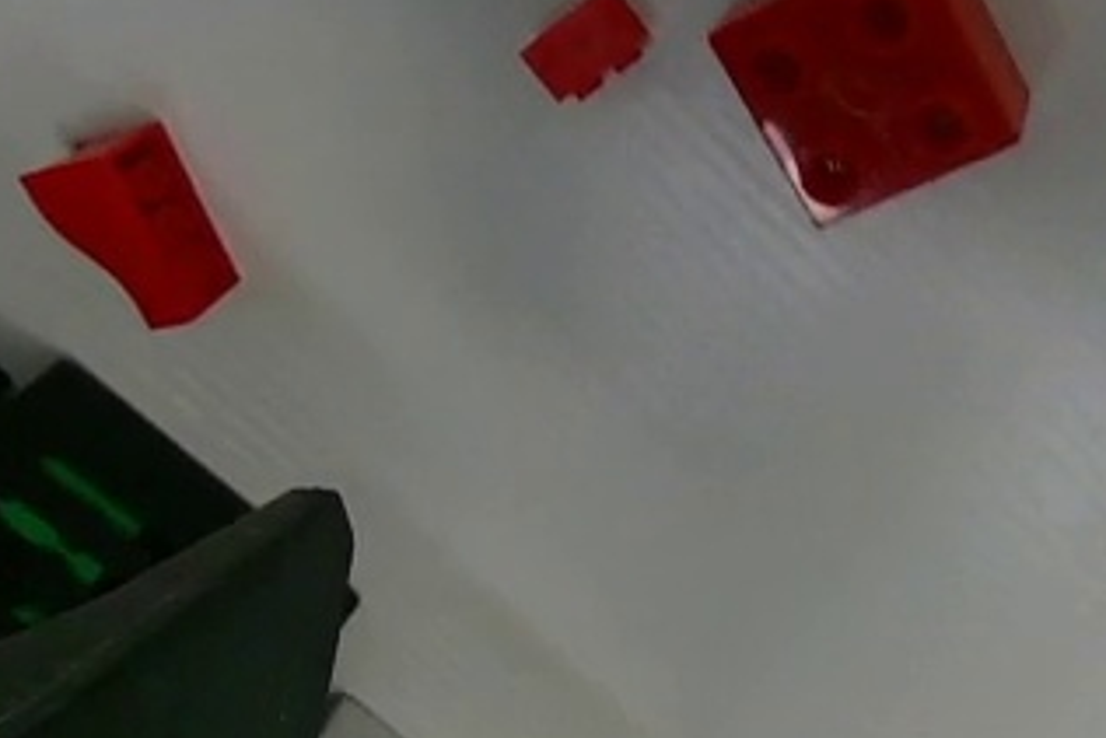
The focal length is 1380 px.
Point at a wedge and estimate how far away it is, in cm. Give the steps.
Position in the image: (134, 222)
Endpoints: (91, 260), (199, 188)
Size in pixels = sqrt((199 - 91)^2 + (260 - 188)^2) = 130 px
True size ≈ 2.1 cm
Distance = focal length * true size / size in pixels = 1380 * 2.1 / 130 = 22.3 cm
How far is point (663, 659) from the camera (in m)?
0.268
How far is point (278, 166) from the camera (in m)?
0.232
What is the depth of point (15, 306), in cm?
26.2
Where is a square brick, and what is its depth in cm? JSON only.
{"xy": [873, 61], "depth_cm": 17.9}
